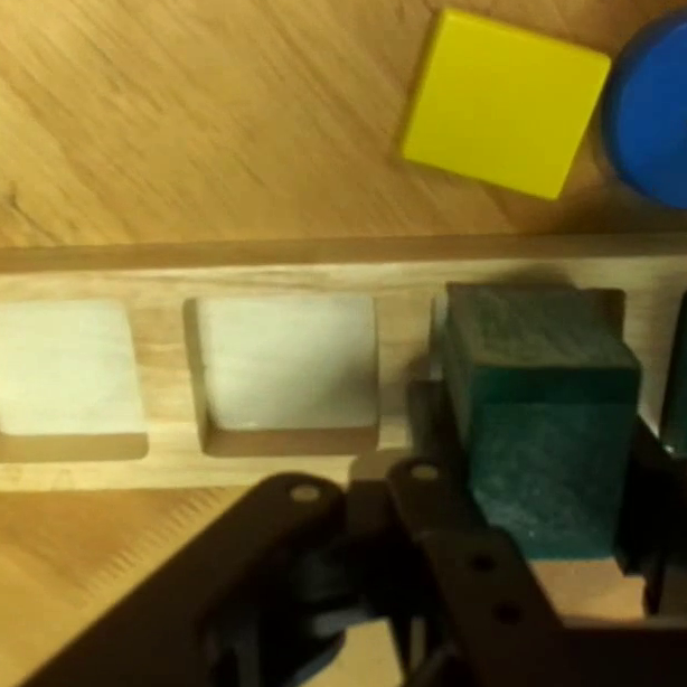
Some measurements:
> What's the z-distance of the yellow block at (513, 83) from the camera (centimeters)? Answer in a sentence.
The depth is 15.0 cm.
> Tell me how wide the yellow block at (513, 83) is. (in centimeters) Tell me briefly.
Looks like 3.2 cm.
